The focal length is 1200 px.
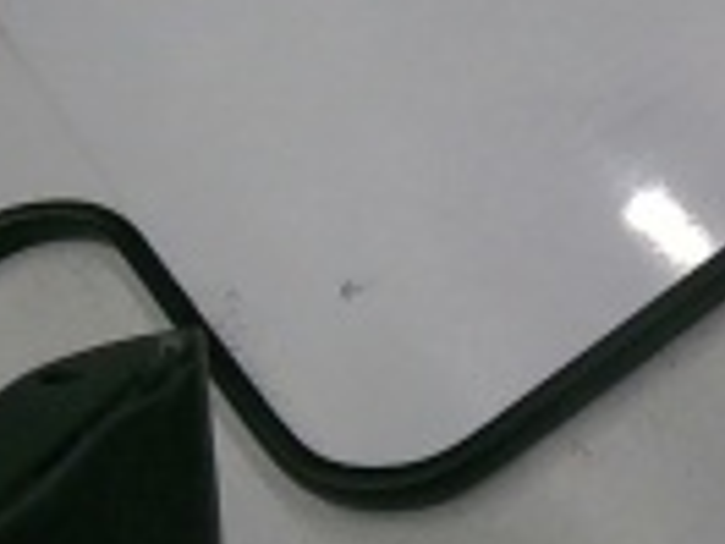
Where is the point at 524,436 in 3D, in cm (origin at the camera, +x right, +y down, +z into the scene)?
(2.0, 2.0, 14.5)

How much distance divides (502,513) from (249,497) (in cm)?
3.2

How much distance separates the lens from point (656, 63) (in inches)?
6.78

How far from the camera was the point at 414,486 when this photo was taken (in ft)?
0.47

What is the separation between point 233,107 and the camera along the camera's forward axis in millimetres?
195

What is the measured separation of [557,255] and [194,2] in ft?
0.29

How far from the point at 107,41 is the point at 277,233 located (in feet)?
0.20

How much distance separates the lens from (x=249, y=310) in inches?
6.60

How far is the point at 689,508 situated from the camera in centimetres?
13.3

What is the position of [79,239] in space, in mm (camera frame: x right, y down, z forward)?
(-39, -5, 188)

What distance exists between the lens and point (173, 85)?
202mm

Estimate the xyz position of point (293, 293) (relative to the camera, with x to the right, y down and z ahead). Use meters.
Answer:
(-0.008, 0.003, 0.167)

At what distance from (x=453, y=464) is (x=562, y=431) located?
0.55 inches

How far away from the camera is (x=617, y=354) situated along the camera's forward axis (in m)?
0.14

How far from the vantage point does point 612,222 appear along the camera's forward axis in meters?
0.16

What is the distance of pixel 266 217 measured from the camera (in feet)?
0.58
